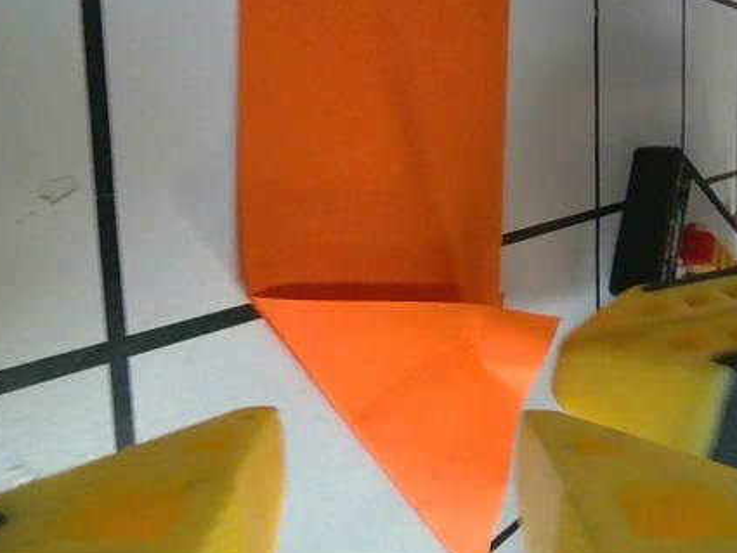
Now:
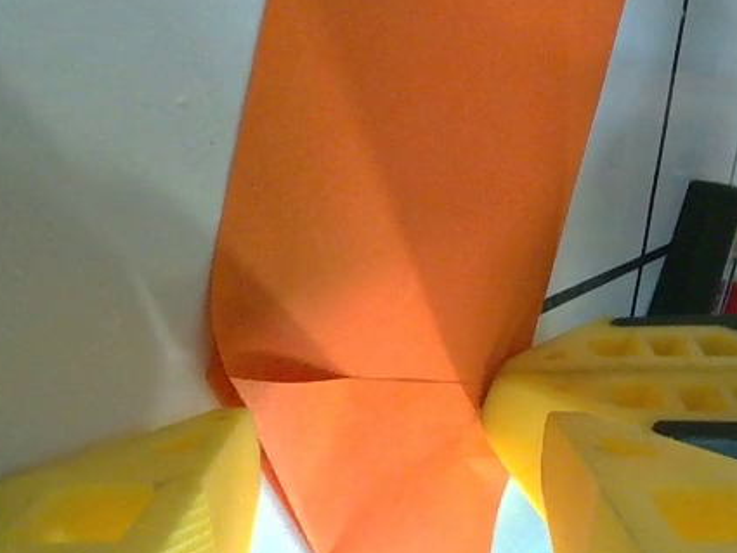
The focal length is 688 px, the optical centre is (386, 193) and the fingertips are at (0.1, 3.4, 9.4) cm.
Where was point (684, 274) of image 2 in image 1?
[638, 223]
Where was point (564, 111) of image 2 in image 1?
[481, 96]
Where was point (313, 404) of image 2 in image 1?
[332, 316]
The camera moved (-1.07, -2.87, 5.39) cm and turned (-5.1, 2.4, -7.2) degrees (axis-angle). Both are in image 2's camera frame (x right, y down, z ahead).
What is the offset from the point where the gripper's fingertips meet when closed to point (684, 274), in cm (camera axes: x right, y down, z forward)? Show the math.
Same point in image 1: (638, 223)
Lens distortion: small
Corrected for the turn = (638, 223) rotated by (5.1, -2.4, 7.2) degrees = (604, 191)
Disparity in y = 191 - 274 = -83 px
Pixels from centre = 191 - 193 = -2 px
Depth = (focal length * move down - pixels from centre * move ahead) / disparity = (688 * (-2.87) - (-2) * 5.39) / (-83) = (-1974.56 - (-10.78)) / (-83) = -1963.78 / (-83) = 23.7 cm
Right of the camera = (x - centre x) * depth / focal length = (684 - 386) * 23.7 / 688 = 10.3 cm
Down from the camera = (y - centre y) * depth / focal length = (274 - 193) * 23.7 / 688 = 2.8 cm
Offset = (right, down, depth) - fingertips = (10.3, 2.8, 23.7) - (0.1, 3.4, 9.4) = (10.2, -0.6, 14.3) cm
Would the fingertips close on that exact spot? no
